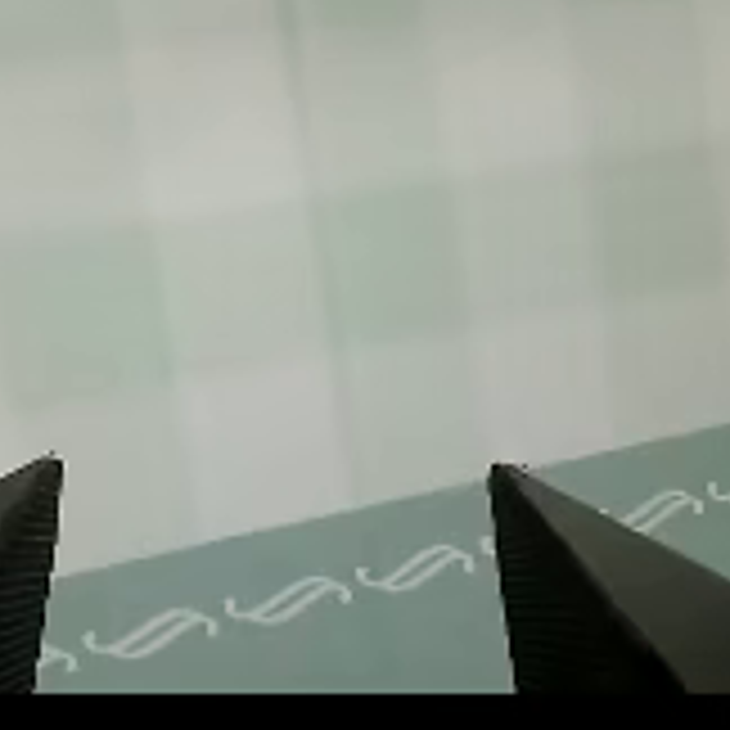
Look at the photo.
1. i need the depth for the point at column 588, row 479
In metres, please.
around 0.30 metres
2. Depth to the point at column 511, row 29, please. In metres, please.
around 0.28 metres
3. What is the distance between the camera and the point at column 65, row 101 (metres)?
around 0.24 metres
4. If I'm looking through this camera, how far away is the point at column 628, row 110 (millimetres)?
around 289 millimetres
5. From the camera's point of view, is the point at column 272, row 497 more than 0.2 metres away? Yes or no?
yes
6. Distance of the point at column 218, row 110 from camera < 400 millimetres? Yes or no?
yes
